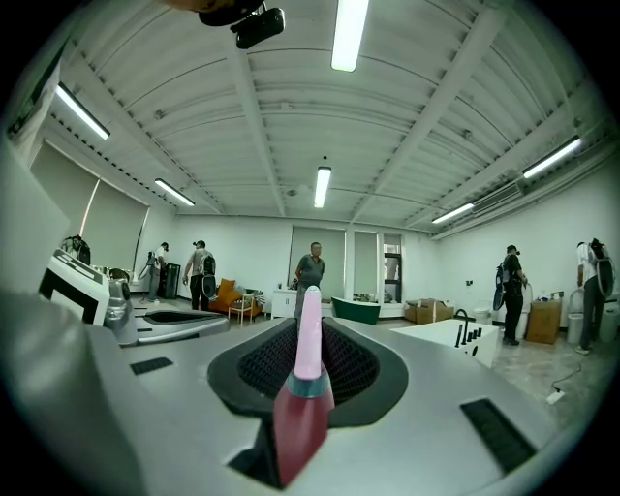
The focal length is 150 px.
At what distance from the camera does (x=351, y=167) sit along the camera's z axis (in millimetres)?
2200

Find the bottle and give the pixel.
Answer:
(308, 361)

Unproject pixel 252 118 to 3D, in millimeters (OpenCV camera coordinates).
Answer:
(-636, -1416, 1237)

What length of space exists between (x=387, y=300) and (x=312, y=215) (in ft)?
11.36

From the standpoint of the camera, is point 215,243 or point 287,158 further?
point 215,243

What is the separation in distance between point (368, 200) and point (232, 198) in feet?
10.76

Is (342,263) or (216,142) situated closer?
(216,142)

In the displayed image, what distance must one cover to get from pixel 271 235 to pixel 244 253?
0.91 m

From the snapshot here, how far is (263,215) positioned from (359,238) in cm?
286.9

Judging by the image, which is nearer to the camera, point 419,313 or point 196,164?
point 196,164

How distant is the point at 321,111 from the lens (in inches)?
51.76

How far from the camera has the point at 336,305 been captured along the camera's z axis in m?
3.27

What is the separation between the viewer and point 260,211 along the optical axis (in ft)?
12.84

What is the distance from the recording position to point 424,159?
171.7 cm

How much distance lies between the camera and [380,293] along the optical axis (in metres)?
3.94

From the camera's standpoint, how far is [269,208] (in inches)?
154.59

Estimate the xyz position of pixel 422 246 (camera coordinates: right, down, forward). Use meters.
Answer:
(3.751, -0.027, 4.175)

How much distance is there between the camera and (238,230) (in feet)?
13.16
